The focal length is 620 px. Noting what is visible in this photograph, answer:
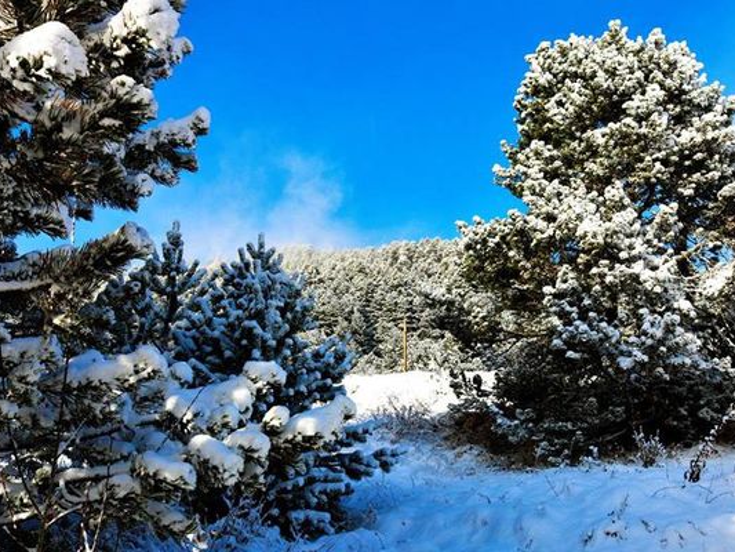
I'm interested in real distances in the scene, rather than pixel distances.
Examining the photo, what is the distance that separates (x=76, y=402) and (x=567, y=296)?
848 cm

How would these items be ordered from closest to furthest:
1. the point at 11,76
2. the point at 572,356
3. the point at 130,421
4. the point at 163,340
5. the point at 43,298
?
1. the point at 11,76
2. the point at 43,298
3. the point at 130,421
4. the point at 163,340
5. the point at 572,356

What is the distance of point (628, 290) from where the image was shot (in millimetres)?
9806

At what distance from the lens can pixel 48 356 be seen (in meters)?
3.20

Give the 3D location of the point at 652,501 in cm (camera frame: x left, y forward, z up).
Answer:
(-288, 622, -227)

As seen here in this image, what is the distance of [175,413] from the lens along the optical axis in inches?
137

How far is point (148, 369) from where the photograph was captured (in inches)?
130

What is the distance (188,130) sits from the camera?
383 cm

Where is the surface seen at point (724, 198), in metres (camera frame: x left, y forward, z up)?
(-6.43, 11.12, 1.40)

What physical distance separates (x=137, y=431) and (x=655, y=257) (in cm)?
861

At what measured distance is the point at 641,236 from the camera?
32.9ft

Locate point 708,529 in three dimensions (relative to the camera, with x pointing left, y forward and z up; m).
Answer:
(-2.94, 5.32, -2.18)

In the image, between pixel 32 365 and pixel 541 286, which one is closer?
pixel 32 365

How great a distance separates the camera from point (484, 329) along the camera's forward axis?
38.1ft

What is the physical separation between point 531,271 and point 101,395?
30.7 feet

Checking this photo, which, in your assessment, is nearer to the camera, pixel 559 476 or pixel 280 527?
pixel 280 527

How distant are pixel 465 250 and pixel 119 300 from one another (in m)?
8.59

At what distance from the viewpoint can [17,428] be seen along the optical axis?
3.50 metres

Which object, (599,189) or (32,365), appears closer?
(32,365)

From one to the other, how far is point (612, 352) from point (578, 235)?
6.43 ft

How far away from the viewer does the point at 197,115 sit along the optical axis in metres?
3.84

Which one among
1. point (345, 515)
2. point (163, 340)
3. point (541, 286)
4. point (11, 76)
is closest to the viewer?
point (11, 76)

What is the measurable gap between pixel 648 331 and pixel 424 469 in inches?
181
